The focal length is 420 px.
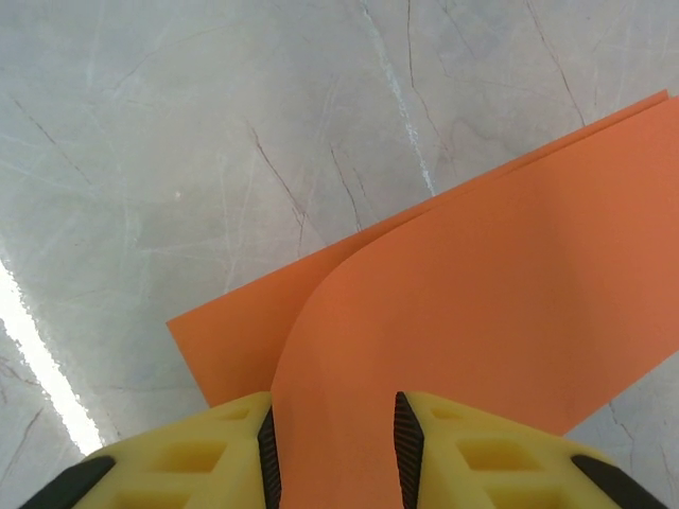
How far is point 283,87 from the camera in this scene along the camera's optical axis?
0.365ft

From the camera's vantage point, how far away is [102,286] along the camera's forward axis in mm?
102

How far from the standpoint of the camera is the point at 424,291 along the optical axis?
12.6 centimetres

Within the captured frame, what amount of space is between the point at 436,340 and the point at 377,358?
0.020 meters

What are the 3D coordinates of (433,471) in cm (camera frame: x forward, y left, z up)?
(6.2, -1.5, -3.2)

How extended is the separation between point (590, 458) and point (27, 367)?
4.60 inches

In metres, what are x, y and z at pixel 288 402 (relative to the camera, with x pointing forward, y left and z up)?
(0.117, 0.013, -0.041)

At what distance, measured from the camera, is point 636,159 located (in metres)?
0.151

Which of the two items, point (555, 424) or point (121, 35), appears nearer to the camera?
point (121, 35)

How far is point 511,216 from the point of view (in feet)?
0.442

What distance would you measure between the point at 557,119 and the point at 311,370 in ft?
0.378

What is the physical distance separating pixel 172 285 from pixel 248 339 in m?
0.025

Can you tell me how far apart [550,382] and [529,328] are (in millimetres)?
22

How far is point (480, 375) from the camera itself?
0.442 ft

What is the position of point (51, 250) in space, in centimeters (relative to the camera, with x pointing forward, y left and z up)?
(9.8, 6.7, 0.1)

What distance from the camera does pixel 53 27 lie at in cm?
9.5

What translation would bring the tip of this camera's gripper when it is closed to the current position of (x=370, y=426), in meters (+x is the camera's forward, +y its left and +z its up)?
(0.031, -0.009, -0.016)

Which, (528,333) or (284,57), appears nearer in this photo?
(284,57)

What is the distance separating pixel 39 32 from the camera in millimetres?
94

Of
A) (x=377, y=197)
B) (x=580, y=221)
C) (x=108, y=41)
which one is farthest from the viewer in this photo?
(x=580, y=221)

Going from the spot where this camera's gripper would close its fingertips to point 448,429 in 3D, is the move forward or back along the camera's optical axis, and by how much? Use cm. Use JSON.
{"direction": "back", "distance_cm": 2.2}

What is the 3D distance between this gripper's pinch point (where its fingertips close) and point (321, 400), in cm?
2.8

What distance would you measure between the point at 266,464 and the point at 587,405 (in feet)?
0.426

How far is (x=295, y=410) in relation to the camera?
118 millimetres

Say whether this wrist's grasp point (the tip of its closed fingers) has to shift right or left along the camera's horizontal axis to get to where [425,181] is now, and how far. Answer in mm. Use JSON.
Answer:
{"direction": "right", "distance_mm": 26}

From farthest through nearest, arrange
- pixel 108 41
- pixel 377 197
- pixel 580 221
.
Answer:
pixel 580 221, pixel 377 197, pixel 108 41

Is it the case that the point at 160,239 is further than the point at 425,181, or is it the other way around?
the point at 425,181
